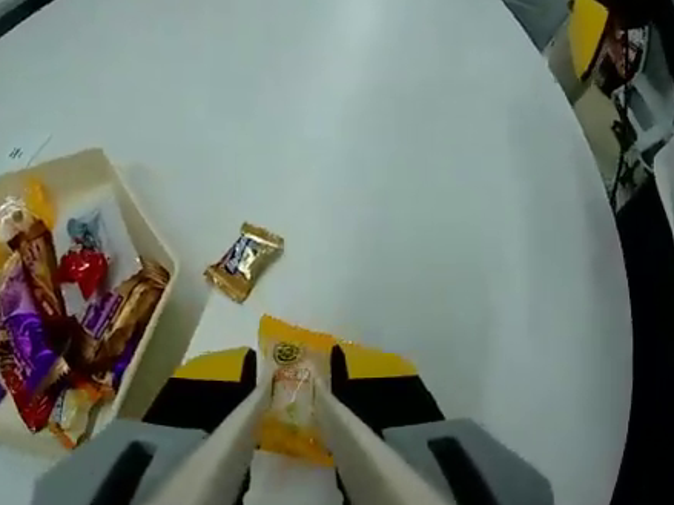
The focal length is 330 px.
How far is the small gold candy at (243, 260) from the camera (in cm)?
19.4
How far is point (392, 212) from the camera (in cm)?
20.6
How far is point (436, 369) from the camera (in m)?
0.148
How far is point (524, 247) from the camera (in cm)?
19.0
